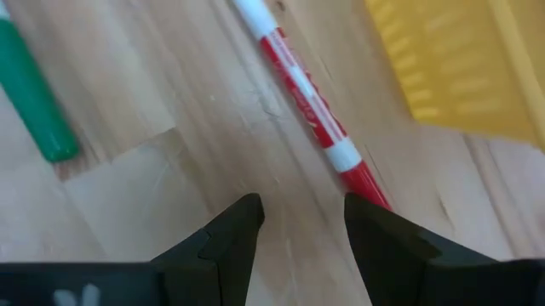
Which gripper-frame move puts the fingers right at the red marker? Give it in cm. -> right: 0 cm, up: 4 cm and forward: 1 cm
